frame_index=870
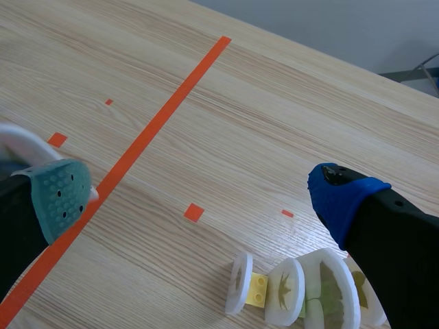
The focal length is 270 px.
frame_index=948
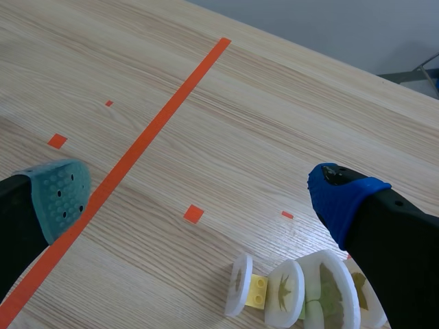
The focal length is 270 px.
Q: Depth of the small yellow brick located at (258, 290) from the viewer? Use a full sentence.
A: The depth at the small yellow brick located at (258, 290) is 11.1 inches.
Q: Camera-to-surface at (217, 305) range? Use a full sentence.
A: In this image, the depth of the surface at (217, 305) is roughly 11.6 inches.
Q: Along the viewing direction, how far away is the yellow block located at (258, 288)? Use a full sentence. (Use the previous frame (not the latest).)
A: Measured from the camera, the yellow block located at (258, 288) is 11.0 inches away.
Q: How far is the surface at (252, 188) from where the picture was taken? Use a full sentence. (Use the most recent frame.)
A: Relative to the camera, the surface at (252, 188) sits at a depth of 14.4 inches.
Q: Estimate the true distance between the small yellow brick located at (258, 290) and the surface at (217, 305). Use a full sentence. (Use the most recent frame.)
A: In the real scene, the small yellow brick located at (258, 290) and the surface at (217, 305) are separated by 2.0 inches, point to point.
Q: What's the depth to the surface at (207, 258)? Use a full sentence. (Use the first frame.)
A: Measured from the camera, the surface at (207, 258) is 12.4 inches away.
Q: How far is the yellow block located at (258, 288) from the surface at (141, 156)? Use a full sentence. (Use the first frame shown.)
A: The direct distance between the yellow block located at (258, 288) and the surface at (141, 156) works out to 8.9 inches.
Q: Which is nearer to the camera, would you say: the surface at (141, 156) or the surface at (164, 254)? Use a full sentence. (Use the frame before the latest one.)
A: Of the surface at (141, 156) and the surface at (164, 254), the one in front from the camera's view is the surface at (164, 254).
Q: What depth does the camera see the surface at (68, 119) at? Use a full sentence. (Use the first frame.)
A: The camera is separated from the surface at (68, 119) by 15.2 inches.
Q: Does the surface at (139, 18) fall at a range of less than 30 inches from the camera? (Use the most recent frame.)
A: yep
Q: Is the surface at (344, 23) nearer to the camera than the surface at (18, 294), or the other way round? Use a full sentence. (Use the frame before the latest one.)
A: Between the surface at (18, 294) and the surface at (344, 23), the one more in the foreground is the surface at (18, 294).
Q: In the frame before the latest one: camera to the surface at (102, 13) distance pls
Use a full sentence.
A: The z-distance from the camera to the surface at (102, 13) is 19.8 inches.
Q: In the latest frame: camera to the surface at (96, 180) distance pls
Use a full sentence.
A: The depth at the surface at (96, 180) is 13.6 inches.
